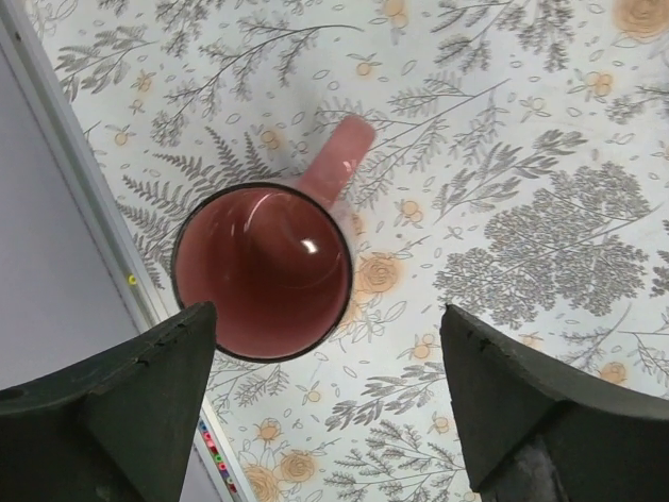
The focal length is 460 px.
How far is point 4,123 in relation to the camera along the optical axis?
319 millimetres

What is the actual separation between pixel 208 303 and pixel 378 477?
0.282m

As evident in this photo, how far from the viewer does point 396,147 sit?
312mm

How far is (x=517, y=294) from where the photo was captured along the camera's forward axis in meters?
0.325

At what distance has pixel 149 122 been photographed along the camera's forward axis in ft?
1.052

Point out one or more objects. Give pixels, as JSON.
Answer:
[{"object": "upright translucent pink mug", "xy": [262, 270]}]

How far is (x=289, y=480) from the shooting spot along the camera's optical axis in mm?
368

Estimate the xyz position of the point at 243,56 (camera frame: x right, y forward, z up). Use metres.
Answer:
(-0.061, 0.308, 0.130)

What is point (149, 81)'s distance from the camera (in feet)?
1.033

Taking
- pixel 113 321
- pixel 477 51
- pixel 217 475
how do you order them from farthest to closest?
pixel 217 475
pixel 113 321
pixel 477 51

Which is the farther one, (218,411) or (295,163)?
(218,411)

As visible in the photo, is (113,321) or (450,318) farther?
(113,321)

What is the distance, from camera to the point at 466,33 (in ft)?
0.970

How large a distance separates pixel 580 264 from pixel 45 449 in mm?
333

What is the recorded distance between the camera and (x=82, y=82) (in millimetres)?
318

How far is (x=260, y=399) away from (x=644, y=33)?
365 millimetres

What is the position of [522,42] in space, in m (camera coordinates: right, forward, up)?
(0.121, 0.294, 0.134)

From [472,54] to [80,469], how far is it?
1.011 ft
